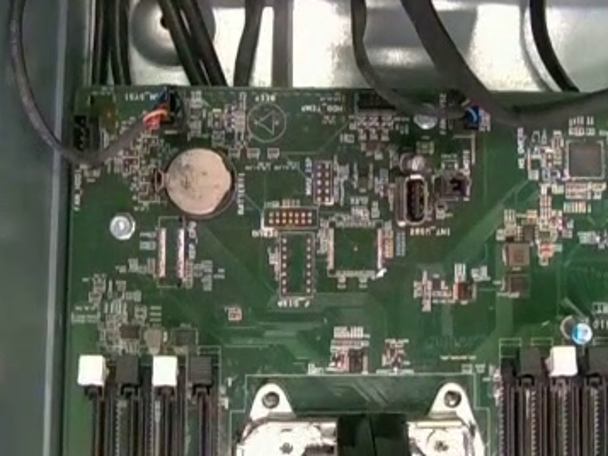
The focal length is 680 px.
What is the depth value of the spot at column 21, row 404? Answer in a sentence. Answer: It's about 189 mm away.
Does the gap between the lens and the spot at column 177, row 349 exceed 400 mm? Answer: No
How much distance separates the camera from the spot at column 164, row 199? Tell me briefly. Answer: Approximately 213 mm.
